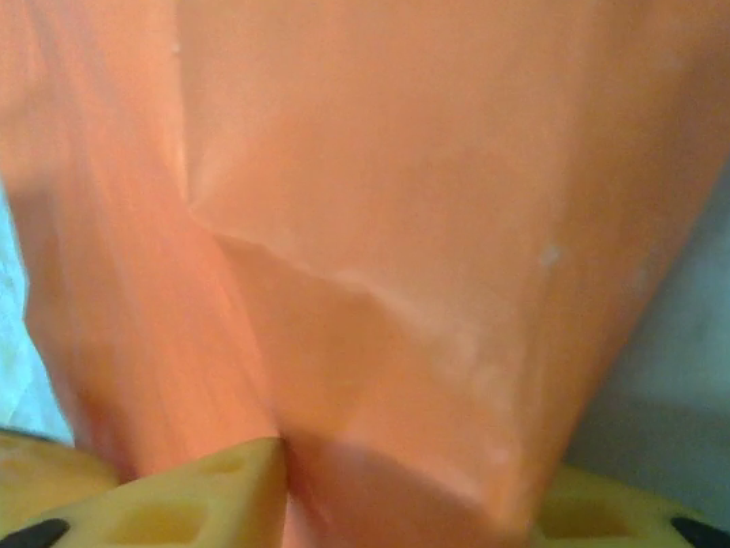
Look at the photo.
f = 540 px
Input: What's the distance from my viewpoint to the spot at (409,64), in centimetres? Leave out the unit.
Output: 8.6
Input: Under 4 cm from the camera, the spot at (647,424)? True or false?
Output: False.
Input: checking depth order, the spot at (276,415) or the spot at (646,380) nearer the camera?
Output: spot at (646,380)
